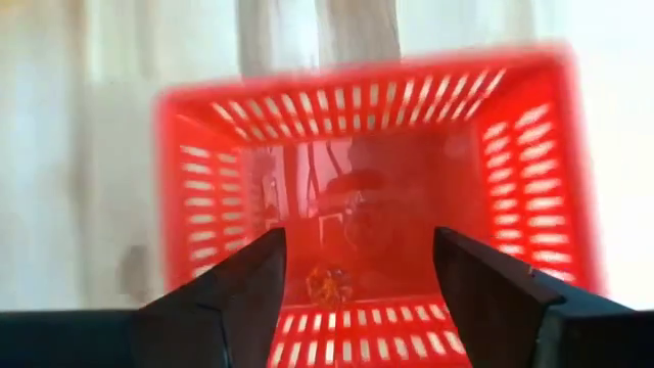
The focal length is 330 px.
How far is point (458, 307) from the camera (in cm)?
8.8
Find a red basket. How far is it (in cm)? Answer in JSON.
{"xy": [362, 154], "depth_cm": 17.5}
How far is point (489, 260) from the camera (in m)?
0.078
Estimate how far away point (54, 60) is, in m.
0.189
